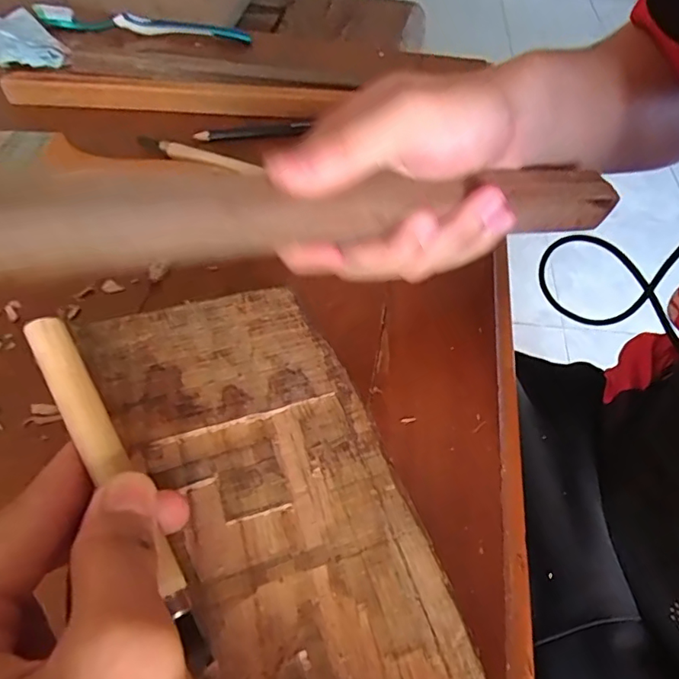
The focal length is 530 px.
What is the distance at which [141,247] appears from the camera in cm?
20.3

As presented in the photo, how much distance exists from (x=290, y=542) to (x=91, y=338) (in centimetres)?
13.1

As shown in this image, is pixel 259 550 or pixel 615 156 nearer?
pixel 259 550

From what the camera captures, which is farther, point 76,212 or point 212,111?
point 212,111

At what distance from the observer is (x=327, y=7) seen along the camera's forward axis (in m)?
1.301

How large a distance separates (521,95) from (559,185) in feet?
0.155

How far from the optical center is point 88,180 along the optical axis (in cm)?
18.9

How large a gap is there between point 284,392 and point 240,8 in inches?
56.22

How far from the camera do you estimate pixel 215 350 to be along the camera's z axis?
9.55 inches

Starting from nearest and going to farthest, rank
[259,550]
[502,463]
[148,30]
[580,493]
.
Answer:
[259,550], [502,463], [580,493], [148,30]

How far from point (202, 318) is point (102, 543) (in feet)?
0.417

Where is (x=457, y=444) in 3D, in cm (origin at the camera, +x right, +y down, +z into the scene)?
(5.8, 5.2, 25.0)

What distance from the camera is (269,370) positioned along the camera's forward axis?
0.234 metres

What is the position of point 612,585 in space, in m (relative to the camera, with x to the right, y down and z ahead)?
(0.159, 0.144, 0.280)

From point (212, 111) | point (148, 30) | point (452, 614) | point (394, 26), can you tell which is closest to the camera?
point (452, 614)

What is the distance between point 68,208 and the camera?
0.622 feet

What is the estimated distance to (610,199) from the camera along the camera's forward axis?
0.275m

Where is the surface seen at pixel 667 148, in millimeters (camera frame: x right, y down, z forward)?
(224, -129, 343)

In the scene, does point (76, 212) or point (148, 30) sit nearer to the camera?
point (76, 212)

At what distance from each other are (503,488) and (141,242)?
180mm

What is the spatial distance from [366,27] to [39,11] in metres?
0.837

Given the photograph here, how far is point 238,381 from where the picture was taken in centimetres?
23.0

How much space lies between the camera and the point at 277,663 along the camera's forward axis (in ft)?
0.517
